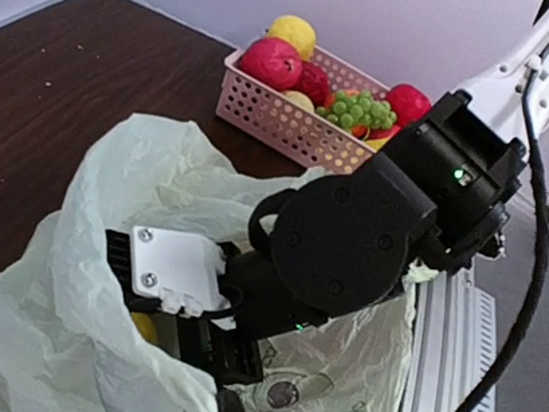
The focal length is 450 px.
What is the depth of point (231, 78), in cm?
57.1
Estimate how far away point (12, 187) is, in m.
0.430
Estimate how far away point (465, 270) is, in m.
0.544
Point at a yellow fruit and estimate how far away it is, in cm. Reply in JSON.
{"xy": [293, 28], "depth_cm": 62.7}
